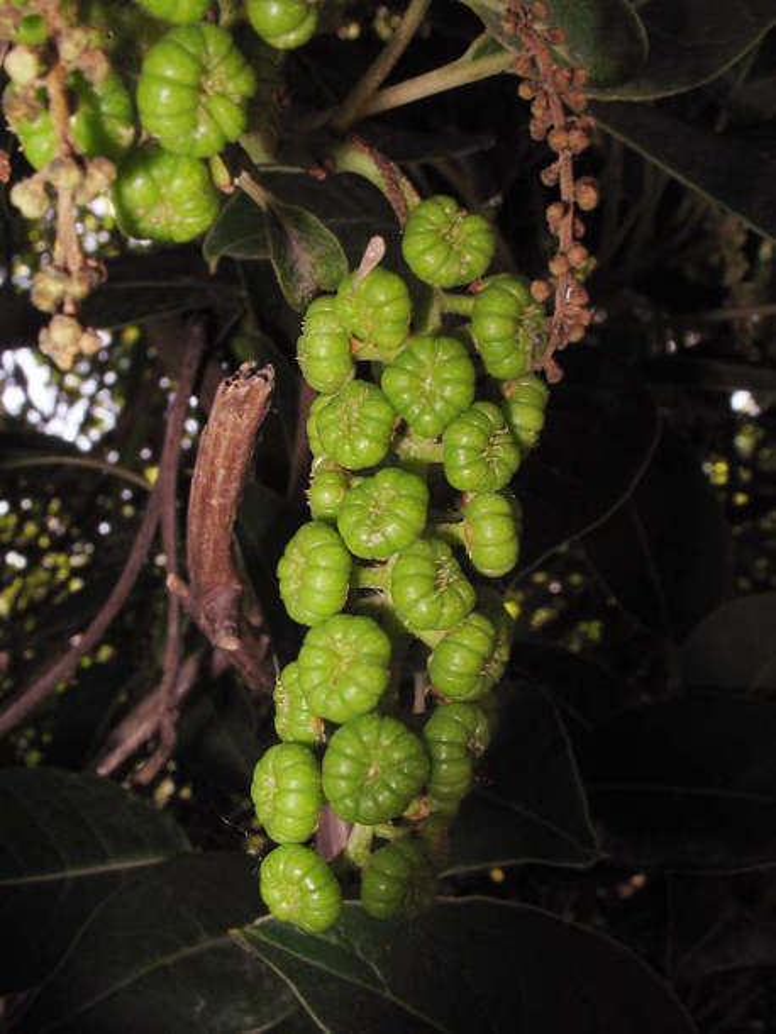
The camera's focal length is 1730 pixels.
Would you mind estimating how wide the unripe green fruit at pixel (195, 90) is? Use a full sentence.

A gripper closing on the unripe green fruit at pixel (195, 90) needs an opening of about 1.2 centimetres.

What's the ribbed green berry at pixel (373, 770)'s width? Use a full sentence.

The physical width of the ribbed green berry at pixel (373, 770) comes out to 1.1 centimetres.

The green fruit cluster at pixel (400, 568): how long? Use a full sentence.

In real life, the green fruit cluster at pixel (400, 568) is about 7.7 centimetres long.

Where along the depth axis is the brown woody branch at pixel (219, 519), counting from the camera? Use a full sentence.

Measured from the camera, the brown woody branch at pixel (219, 519) is 20.9 centimetres away.

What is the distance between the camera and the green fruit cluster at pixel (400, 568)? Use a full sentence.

The distance between the lens and the green fruit cluster at pixel (400, 568) is 17.9 centimetres.

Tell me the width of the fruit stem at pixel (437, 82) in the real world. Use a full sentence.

The physical width of the fruit stem at pixel (437, 82) comes out to 0.3 centimetres.

